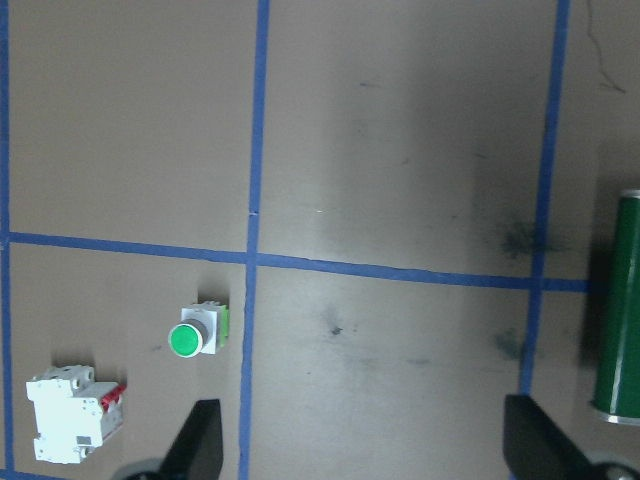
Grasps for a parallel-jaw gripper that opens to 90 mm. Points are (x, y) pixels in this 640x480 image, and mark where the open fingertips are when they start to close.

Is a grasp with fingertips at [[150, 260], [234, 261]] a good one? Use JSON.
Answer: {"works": false, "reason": "misses"}

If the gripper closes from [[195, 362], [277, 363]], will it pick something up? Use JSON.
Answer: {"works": false, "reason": "slips"}

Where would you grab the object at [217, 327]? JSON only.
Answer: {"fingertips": [[176, 299], [224, 361]]}

